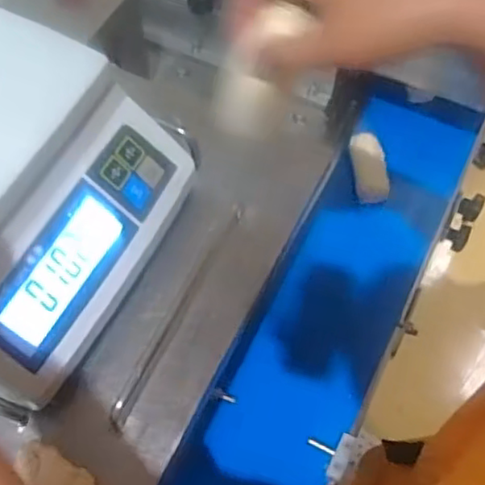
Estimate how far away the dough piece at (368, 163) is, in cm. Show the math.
Edges: (363, 132), (375, 203)
Real size ≈ 9.4 cm
Size in pixels = sqrt((375 - 363)^2 + (203 - 132)^2) = 72 px
Focal length ≈ 630 px
Depth = focal length * real size / size in pixels = 630 * 9.4 / 72 = 82.2 cm
